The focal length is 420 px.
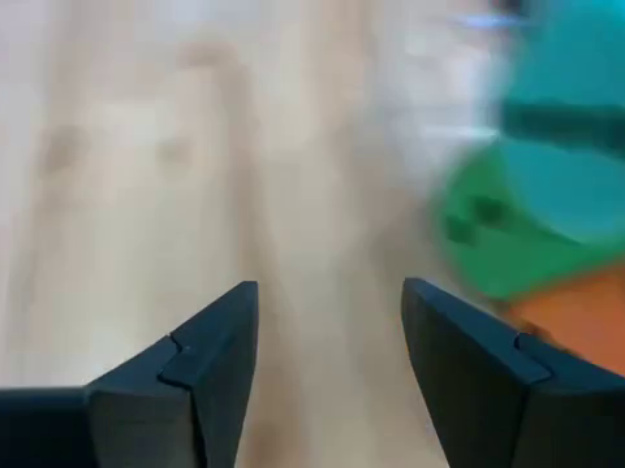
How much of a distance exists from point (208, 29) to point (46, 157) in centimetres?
14.4

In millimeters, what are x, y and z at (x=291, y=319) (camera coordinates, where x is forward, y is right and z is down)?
(238, -12, 48)

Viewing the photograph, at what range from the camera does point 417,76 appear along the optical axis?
0.322m

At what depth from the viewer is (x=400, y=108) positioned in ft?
1.007

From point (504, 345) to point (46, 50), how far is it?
0.321 metres

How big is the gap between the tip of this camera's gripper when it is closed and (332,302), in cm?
13.8

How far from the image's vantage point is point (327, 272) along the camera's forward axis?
25.2cm

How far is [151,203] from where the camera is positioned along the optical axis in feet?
0.810

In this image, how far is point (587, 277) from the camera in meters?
0.198

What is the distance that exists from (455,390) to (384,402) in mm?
158

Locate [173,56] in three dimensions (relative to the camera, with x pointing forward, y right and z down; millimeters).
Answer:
(289, -96, -123)

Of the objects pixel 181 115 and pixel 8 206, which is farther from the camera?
pixel 181 115

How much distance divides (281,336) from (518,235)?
130 mm

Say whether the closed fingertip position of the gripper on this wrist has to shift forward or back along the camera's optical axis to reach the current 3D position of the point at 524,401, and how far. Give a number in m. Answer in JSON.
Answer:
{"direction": "back", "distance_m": 0.046}

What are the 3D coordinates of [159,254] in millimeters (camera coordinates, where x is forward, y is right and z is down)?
(237, -87, 11)

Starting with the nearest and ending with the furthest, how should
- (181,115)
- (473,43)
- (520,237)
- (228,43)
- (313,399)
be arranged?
(520,237)
(313,399)
(181,115)
(228,43)
(473,43)

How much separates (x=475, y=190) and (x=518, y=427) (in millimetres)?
172

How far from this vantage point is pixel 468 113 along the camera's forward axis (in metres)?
0.317

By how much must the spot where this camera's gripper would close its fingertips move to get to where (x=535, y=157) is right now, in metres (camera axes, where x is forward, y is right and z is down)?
(0.058, 0.080, -0.048)

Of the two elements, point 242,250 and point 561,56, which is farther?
point 242,250

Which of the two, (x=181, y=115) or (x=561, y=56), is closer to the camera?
(x=561, y=56)

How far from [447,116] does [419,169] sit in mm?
54

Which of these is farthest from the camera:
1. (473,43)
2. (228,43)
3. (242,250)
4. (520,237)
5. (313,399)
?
(473,43)

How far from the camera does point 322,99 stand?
29.7cm

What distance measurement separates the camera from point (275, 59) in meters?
0.303

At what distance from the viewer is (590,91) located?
5.52 inches

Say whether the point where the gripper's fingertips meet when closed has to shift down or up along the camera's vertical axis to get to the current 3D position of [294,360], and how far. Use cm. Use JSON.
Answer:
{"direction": "down", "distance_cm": 5.0}
